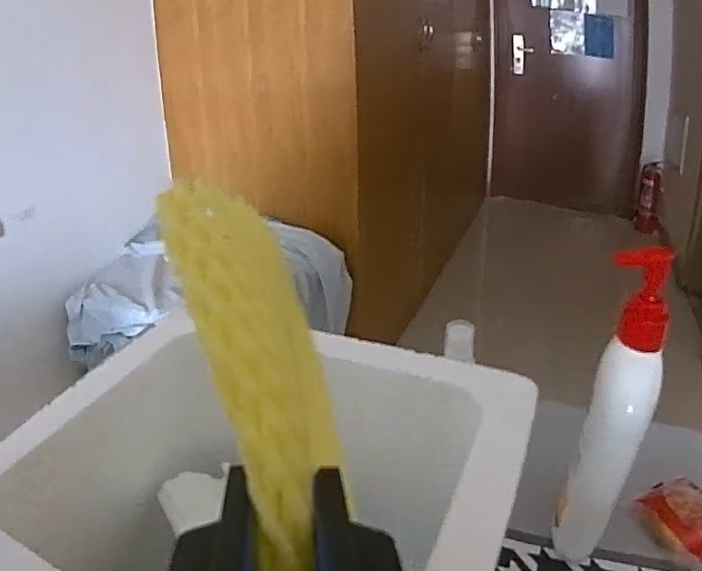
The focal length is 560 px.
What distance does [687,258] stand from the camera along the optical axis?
2.42m

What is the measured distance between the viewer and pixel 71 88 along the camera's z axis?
3.805 ft

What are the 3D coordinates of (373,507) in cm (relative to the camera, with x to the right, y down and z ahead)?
(1.3, 10.7, 25.5)

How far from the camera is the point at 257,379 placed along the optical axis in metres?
0.11

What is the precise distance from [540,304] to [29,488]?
7.656ft

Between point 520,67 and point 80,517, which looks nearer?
point 80,517

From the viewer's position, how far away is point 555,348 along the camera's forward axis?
1989mm

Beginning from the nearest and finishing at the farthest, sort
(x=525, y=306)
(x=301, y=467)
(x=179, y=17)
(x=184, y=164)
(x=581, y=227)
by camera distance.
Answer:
(x=301, y=467) < (x=179, y=17) < (x=184, y=164) < (x=525, y=306) < (x=581, y=227)

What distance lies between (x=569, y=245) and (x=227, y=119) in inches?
85.49

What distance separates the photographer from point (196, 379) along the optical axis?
0.847 feet

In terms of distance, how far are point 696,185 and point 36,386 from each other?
2.87 m

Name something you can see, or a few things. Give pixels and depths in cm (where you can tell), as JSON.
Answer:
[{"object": "yellow foam net", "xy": [260, 375]}, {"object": "small red packet", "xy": [689, 519], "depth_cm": 30.3}, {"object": "white pump bottle", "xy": [615, 413], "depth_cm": 26.7}, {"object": "white foam box", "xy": [500, 398], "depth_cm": 20.8}]

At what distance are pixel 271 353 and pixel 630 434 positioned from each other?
238 mm

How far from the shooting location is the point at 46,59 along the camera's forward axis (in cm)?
106.6

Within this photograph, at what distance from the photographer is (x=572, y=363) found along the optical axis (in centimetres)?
189.8

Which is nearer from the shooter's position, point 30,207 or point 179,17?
point 30,207

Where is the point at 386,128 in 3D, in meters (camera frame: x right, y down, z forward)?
(0.108, -0.449, 1.542)

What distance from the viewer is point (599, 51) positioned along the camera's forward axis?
121.59 inches
